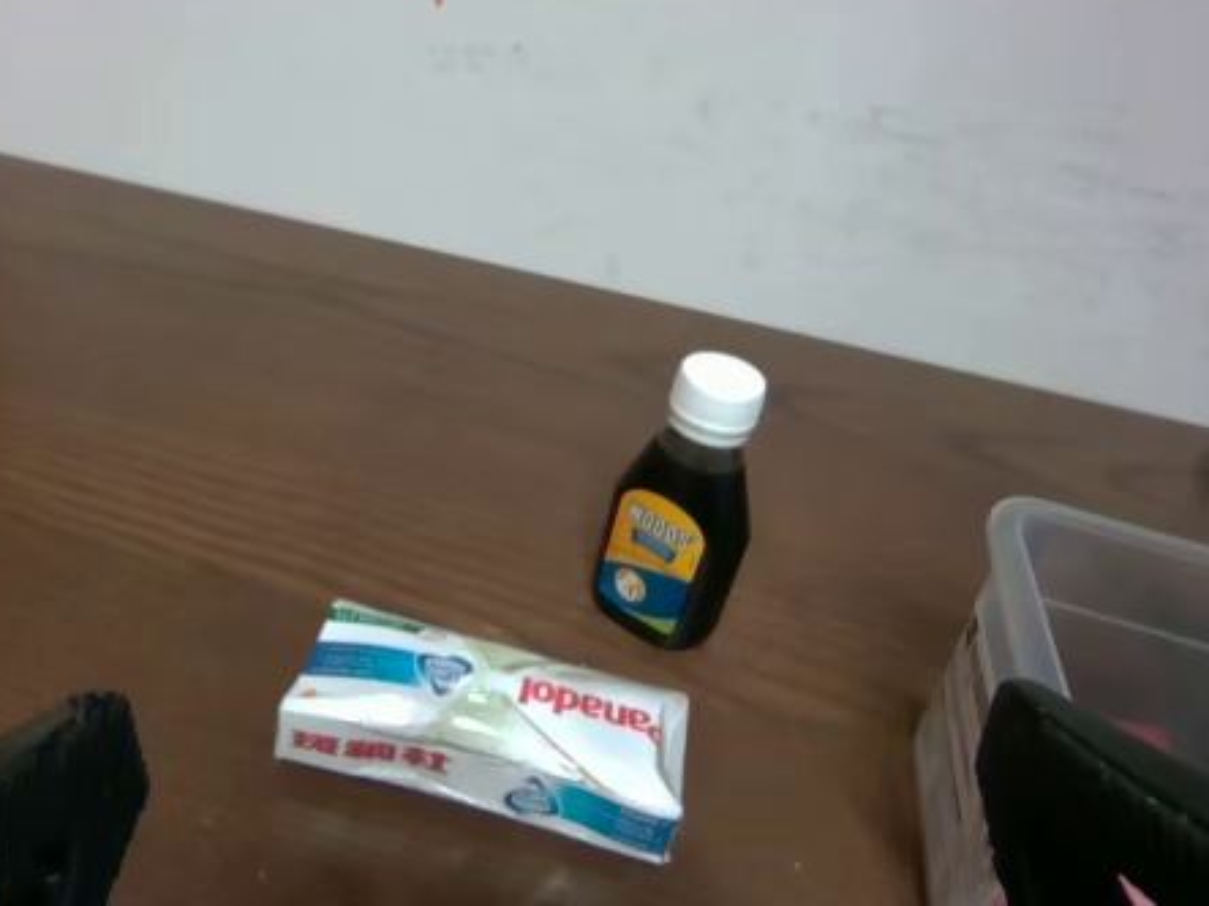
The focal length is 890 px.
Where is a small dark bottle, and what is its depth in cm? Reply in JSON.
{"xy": [676, 540], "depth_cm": 31.5}
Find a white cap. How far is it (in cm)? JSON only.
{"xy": [712, 406], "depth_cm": 29.0}
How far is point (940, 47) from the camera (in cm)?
50.6
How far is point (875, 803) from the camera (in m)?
0.295
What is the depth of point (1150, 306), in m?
0.554
